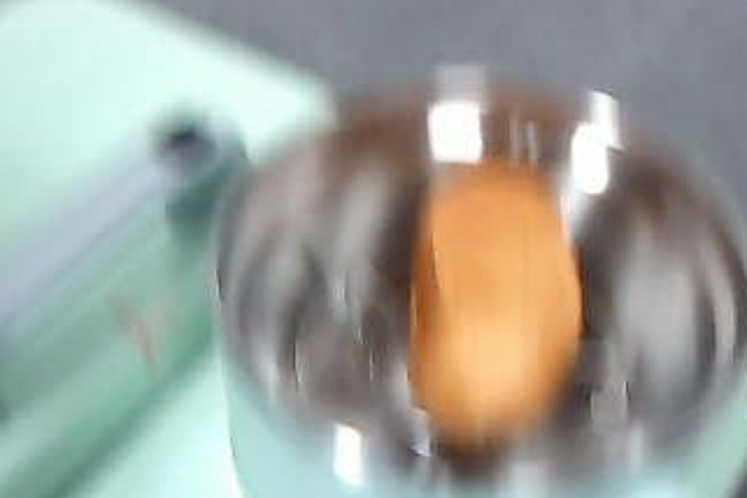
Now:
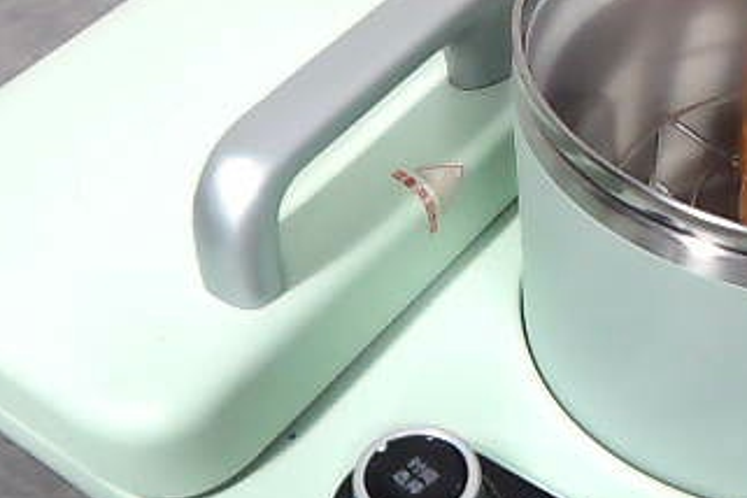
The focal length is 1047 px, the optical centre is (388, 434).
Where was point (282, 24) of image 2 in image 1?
[8, 134]
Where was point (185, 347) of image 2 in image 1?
out of view
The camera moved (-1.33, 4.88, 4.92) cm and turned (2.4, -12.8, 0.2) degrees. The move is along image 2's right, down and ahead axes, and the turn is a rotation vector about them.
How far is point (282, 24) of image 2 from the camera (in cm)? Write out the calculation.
In image 1: (8, 134)
Lens distortion: small
Corrected for the turn = (8, 134) rotated by (-2.4, 12.8, -0.2) degrees = (258, 196)
Parallax in y = 196 - 24 = 172 px
Pixels from centre = 196 - 434 = -238 px
Depth = (focal length × move down - pixels from centre × move ahead) / parallax = (1047 × 4.88 - (-238) × 4.92) / 172 = (5109.36 - (-1170.96)) / 172 = 6280.32 / 172 = 36.5 cm
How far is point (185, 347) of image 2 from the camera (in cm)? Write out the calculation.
In image 1: out of view, so can't triangulate
Depth by eye ≈ 28.1 cm
